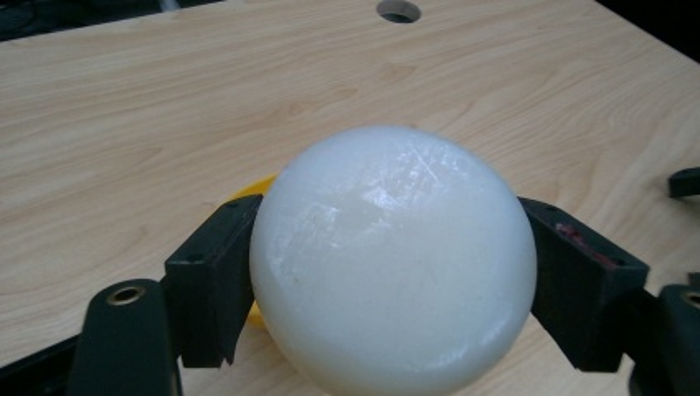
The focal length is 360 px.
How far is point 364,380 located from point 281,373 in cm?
13.8

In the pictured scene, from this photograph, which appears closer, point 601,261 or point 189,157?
point 601,261

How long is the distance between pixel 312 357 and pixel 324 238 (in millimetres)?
23

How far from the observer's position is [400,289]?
0.07 m

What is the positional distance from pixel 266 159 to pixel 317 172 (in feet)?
0.62

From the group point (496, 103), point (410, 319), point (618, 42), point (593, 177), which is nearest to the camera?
point (410, 319)

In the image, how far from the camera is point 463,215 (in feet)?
0.25

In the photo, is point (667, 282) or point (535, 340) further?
point (667, 282)

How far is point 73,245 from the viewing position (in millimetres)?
214

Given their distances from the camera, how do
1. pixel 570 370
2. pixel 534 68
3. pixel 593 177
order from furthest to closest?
1. pixel 534 68
2. pixel 593 177
3. pixel 570 370

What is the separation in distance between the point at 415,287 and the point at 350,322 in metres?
0.01

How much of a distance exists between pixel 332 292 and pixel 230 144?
8.79 inches

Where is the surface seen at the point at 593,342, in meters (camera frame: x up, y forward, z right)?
(-0.028, 0.069, 0.047)

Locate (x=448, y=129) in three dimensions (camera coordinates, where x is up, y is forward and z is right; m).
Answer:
(0.057, 0.295, 0.081)

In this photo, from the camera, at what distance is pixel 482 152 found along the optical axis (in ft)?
0.93

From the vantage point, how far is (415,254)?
0.07m

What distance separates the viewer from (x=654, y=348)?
62 millimetres

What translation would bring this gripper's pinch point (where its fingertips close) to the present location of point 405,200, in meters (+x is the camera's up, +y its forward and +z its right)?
(0.007, -0.037, 0.002)

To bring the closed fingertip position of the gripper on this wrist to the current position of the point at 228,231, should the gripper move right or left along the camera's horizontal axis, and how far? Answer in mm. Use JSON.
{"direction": "left", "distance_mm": 36}

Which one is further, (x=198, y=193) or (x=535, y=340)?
(x=198, y=193)

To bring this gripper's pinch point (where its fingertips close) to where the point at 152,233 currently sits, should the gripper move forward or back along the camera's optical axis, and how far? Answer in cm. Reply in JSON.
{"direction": "forward", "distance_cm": 10.9}

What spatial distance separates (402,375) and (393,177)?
0.129ft

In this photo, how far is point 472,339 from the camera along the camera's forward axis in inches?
2.68

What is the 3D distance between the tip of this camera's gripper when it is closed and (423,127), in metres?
0.20

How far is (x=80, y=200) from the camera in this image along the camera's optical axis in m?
0.23

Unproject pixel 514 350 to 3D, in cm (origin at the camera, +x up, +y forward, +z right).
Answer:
(-8.7, 20.3, 9.4)

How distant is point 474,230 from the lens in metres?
0.07
